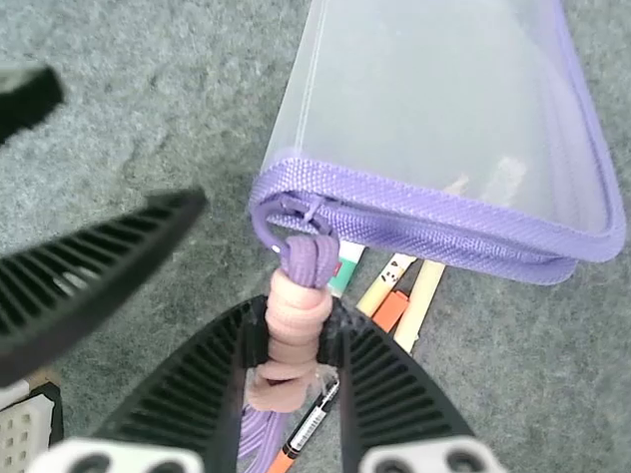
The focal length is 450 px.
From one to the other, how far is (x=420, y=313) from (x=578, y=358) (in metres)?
0.100

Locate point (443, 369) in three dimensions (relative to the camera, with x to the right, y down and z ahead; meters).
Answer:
(0.076, 0.079, 0.265)

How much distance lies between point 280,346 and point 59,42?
256 mm

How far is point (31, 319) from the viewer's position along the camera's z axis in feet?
0.328

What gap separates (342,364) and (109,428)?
0.051m

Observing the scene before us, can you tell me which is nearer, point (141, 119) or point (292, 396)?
point (292, 396)

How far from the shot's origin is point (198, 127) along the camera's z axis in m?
0.271

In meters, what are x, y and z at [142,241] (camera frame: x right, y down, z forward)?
(-0.043, 0.001, 0.113)

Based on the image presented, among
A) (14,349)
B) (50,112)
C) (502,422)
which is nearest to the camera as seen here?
(14,349)

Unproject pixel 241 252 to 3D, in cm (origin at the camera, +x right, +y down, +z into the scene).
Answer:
(-4.4, 1.0, 26.8)

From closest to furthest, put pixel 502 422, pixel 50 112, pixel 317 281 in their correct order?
pixel 317 281
pixel 50 112
pixel 502 422

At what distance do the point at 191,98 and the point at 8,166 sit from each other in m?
0.116

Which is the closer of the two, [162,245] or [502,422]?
[162,245]

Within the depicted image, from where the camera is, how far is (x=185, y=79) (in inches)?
10.69

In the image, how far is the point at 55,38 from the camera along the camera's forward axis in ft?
0.898

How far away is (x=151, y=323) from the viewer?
0.269 meters

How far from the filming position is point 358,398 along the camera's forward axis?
93mm

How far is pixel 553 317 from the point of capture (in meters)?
0.264

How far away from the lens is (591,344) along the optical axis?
263mm

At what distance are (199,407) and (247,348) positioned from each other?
25mm

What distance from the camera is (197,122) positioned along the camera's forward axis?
0.271m

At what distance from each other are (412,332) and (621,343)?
0.126 meters

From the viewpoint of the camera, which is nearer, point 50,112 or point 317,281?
point 317,281
